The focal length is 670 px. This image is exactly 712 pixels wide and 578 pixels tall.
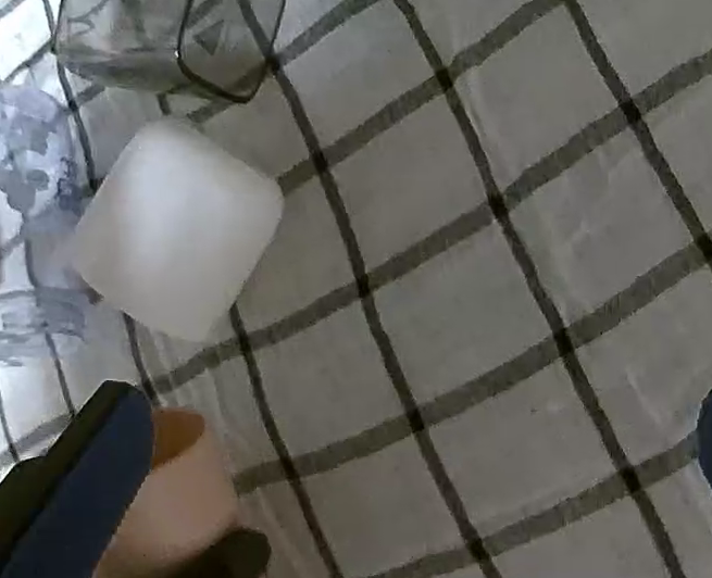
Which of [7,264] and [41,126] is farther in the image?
[41,126]

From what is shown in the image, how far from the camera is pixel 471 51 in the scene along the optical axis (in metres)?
0.23

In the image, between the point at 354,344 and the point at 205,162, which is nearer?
the point at 205,162

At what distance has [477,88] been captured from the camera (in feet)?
0.77

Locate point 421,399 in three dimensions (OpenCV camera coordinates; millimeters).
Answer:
(23, 40, 236)

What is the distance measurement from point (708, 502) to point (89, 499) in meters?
0.19

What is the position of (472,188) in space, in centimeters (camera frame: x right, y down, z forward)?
(4.1, -3.5, 23.2)

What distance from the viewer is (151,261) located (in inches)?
8.65

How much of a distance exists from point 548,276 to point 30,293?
207mm

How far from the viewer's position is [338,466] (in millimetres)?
249

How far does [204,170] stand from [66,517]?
0.497 ft

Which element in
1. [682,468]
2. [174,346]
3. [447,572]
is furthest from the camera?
[174,346]

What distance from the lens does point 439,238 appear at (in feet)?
0.78

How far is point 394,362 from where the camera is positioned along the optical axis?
0.791ft

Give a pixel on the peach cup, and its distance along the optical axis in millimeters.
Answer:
(183,490), 199 millimeters

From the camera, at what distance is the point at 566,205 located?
217 millimetres

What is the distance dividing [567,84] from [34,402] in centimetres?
30.1

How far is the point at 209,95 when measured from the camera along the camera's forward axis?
26.2 centimetres
